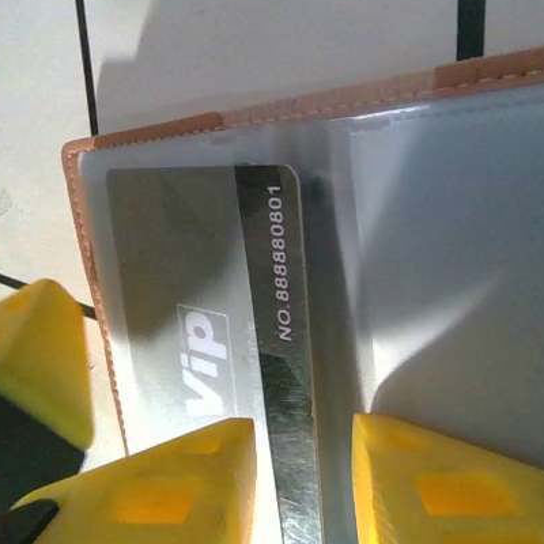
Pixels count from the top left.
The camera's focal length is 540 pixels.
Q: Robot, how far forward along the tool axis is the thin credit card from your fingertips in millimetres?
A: 27 millimeters.
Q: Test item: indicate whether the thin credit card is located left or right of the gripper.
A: Left.
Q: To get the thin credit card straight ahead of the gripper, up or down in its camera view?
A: Up.
